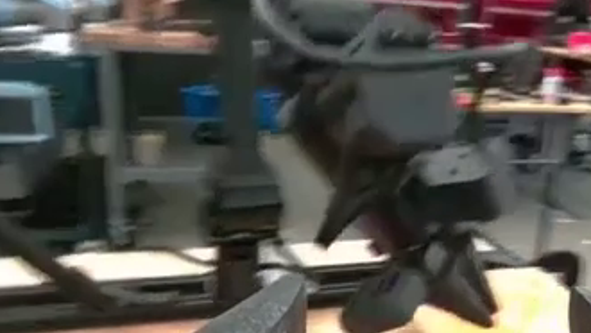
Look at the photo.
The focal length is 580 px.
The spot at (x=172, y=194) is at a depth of 3.32m.
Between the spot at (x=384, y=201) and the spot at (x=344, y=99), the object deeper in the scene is the spot at (x=384, y=201).
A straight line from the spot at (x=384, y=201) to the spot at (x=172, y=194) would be 3.03m long.
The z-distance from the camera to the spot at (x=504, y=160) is 0.36m.
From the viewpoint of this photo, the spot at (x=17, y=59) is 2.35m away.
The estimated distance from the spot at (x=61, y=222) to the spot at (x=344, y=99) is 2.58m.
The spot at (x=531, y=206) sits 3.36m from the camera.
